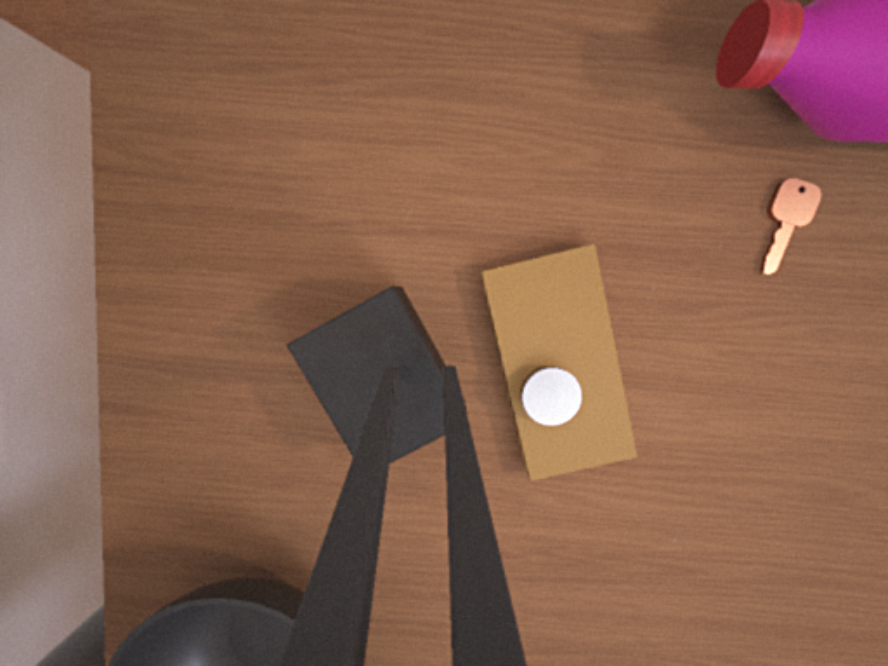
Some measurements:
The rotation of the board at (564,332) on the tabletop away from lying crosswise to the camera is 76°.
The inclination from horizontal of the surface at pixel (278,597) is 72°.
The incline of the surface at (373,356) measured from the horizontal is 0°.
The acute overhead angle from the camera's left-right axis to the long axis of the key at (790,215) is 72°.
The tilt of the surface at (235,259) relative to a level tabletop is 0°.
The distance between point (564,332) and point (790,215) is 0.134 meters.
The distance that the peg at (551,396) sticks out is 0.007 meters.
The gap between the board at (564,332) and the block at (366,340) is 0.024 meters.
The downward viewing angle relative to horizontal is 84°.
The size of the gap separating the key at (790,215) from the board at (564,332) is 0.088 meters.
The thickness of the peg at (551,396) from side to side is 0.030 meters.
